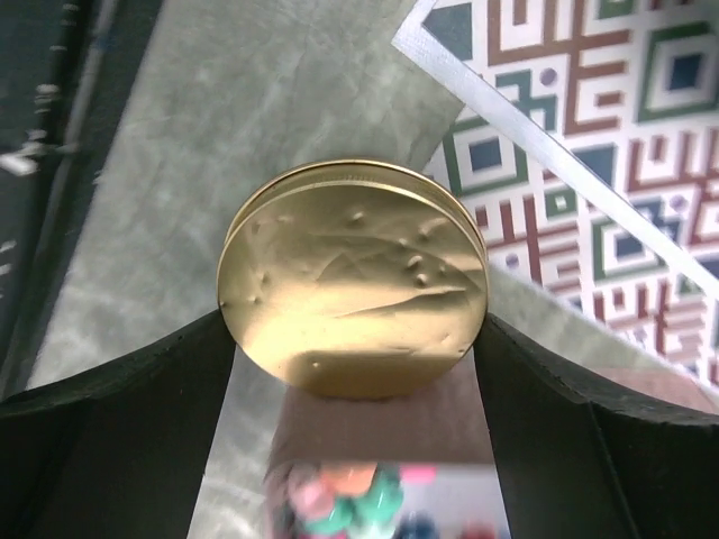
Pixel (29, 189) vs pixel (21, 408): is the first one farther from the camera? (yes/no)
Yes
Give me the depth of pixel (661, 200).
145mm or so.
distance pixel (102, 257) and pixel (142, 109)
It's about 57mm.
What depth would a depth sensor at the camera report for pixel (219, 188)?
Approximately 147mm.
